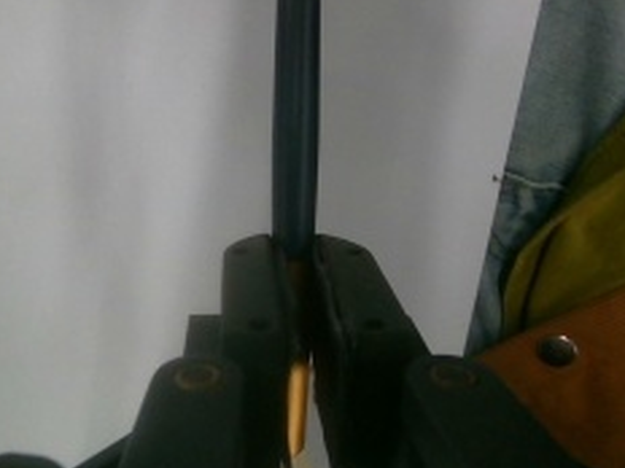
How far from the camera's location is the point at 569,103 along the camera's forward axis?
0.861 ft

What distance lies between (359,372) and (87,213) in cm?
9.8

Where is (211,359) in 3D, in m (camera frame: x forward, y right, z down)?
(0.074, -0.013, 0.016)

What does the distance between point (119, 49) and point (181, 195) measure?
0.042 meters

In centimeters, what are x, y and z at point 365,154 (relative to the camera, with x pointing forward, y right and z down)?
(17.0, 1.4, -2.2)

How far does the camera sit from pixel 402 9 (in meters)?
0.174

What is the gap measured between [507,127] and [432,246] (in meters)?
0.042

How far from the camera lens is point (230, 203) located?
0.520ft

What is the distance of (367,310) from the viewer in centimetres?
8.7

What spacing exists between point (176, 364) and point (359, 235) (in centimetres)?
10.2

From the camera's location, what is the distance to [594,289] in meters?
0.247

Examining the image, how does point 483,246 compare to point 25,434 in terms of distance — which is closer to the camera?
point 25,434

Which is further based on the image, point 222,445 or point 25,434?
point 25,434

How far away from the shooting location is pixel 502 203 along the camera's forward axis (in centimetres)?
26.7

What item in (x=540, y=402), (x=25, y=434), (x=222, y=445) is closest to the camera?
(x=222, y=445)

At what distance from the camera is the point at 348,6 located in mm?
169

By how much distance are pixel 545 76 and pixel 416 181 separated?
0.122m

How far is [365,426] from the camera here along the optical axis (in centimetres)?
8.0

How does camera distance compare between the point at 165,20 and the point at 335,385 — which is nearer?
the point at 335,385

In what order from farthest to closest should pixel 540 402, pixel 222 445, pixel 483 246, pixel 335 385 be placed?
1. pixel 540 402
2. pixel 483 246
3. pixel 335 385
4. pixel 222 445

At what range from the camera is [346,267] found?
10.1 centimetres

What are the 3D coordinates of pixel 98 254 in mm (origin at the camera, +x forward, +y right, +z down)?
(148, -56, 5)
